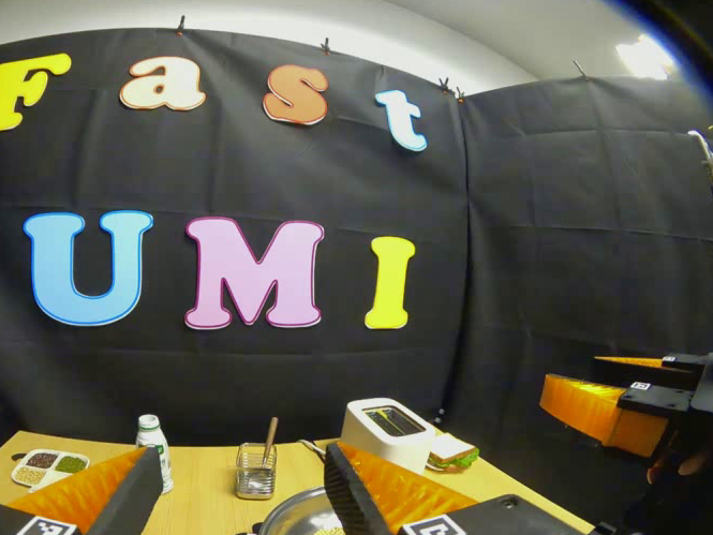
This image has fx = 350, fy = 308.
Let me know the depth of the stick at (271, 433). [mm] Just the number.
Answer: 606
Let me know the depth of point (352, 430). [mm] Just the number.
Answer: 674
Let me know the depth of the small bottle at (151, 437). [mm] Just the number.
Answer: 447
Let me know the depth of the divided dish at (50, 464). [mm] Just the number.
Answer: 379
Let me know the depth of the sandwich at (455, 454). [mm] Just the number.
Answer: 634
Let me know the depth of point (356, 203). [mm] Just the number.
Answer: 1025
